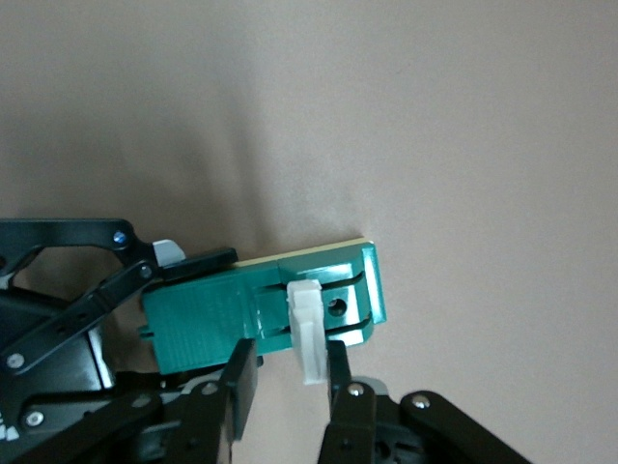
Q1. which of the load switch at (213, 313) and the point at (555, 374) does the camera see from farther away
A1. The point at (555, 374).

